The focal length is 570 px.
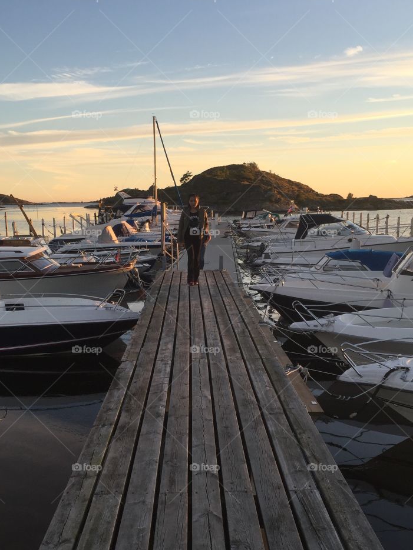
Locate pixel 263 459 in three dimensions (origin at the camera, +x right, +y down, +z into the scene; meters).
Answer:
(0.43, 1.39, 4.21)

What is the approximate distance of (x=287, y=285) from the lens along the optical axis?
1461 cm

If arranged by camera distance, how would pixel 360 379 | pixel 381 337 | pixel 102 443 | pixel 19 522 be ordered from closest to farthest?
1. pixel 102 443
2. pixel 19 522
3. pixel 360 379
4. pixel 381 337

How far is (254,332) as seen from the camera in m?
8.53

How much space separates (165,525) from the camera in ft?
10.9

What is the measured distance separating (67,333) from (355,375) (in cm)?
638

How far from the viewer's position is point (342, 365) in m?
11.6

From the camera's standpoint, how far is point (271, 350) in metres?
7.52

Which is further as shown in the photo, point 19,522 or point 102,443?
point 19,522

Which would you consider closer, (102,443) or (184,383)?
(102,443)

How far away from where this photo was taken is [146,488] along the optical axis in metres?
3.75

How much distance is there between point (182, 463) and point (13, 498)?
3499 millimetres

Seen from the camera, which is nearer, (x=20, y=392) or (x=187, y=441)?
(x=187, y=441)

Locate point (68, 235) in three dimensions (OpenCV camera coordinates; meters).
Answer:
(-6.89, -1.97, 28.34)

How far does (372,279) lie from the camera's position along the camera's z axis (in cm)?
1404

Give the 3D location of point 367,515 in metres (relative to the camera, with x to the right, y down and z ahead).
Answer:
(1.81, 2.70, 6.25)

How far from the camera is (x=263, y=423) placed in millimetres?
4952

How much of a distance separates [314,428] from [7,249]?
12.9 m

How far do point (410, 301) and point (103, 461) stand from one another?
913cm

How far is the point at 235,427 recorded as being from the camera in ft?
15.9

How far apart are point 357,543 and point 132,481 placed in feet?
5.09

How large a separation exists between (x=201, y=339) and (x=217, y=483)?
14.1 feet

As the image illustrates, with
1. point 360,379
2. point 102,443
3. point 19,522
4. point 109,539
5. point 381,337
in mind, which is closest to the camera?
point 109,539
